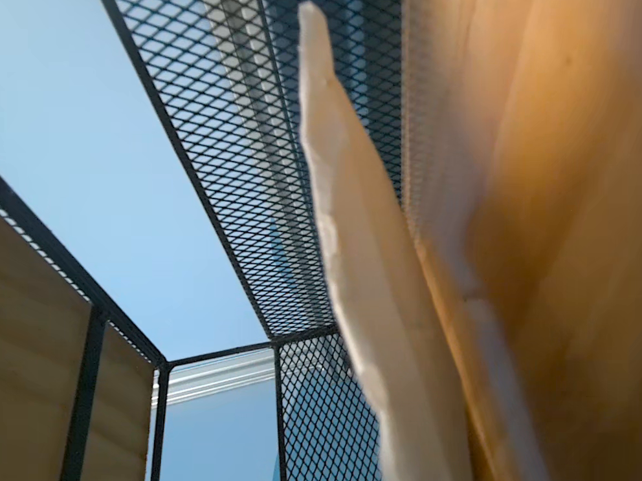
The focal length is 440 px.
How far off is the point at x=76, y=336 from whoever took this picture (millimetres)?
Approximately 219 mm
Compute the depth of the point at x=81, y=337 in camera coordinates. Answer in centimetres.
Approximately 22.2 cm
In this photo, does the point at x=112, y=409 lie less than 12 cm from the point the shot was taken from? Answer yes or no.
No
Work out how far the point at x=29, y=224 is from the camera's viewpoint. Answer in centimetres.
Approximately 20.0 cm
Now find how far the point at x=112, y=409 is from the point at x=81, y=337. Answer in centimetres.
Approximately 3.6 cm
